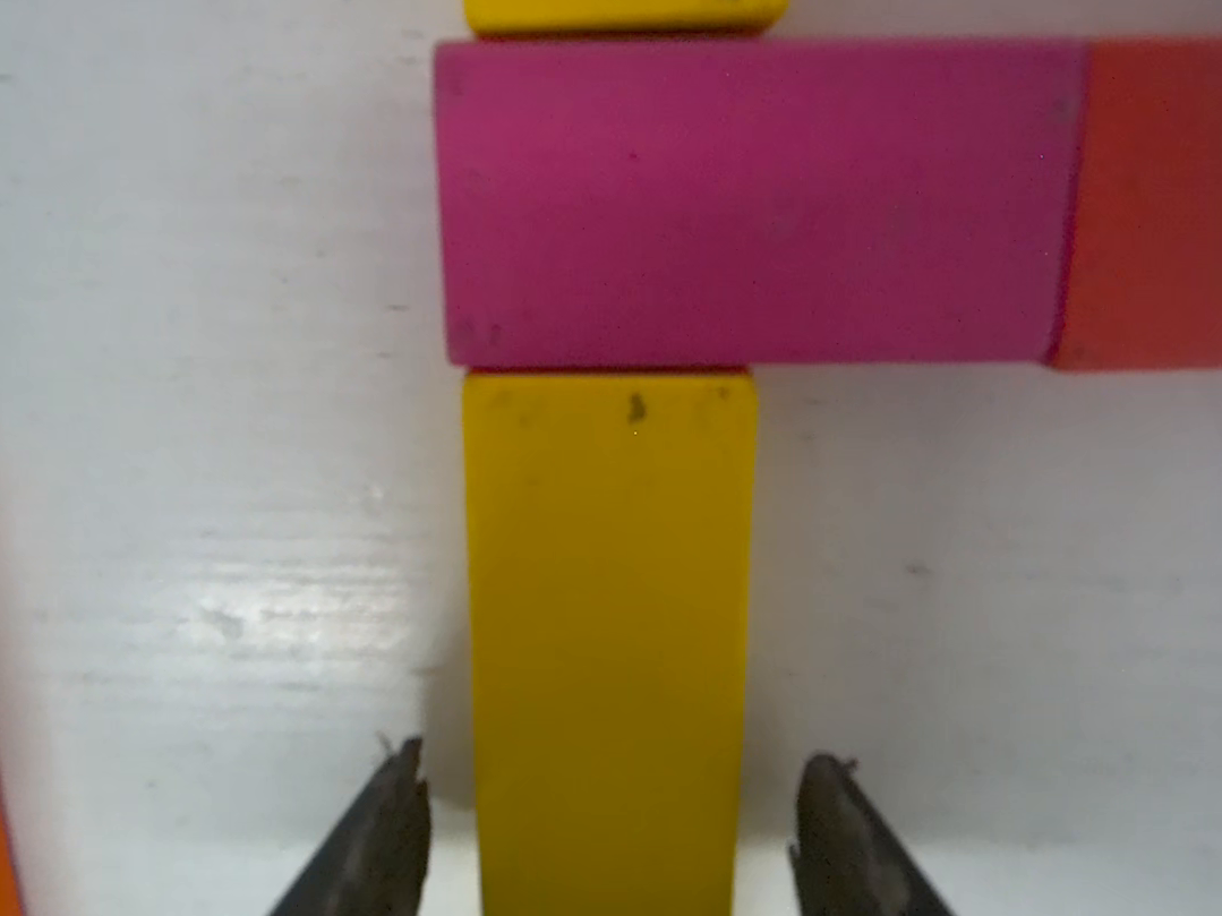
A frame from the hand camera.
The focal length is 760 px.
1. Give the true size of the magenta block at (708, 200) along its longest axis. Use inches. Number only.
2.4
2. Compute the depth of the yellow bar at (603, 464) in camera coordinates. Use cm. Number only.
8.0
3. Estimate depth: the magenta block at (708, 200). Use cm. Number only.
7.4
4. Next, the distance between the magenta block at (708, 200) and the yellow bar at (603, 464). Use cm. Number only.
2.7
